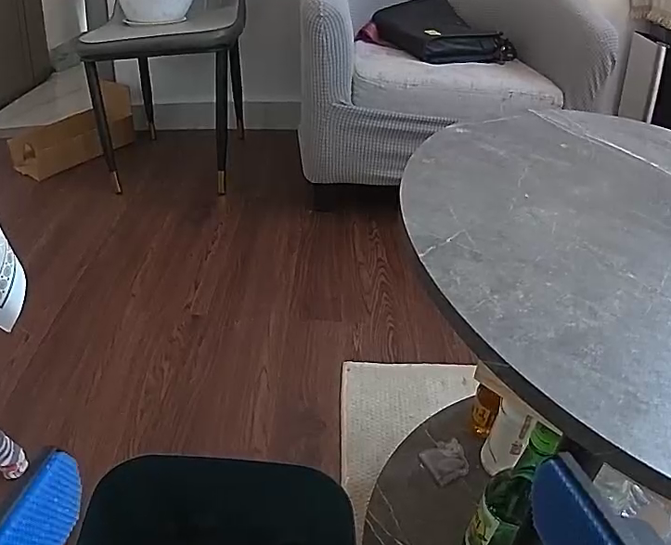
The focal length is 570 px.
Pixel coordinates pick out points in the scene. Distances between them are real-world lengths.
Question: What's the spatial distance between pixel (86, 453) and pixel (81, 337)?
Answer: 0.284 meters

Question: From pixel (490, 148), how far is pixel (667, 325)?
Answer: 0.219 meters

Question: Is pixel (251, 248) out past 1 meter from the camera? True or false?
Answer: true

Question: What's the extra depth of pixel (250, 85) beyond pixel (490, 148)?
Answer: 1.355 meters

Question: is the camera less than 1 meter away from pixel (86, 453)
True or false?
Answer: true

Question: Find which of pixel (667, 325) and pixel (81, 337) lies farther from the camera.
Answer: pixel (81, 337)

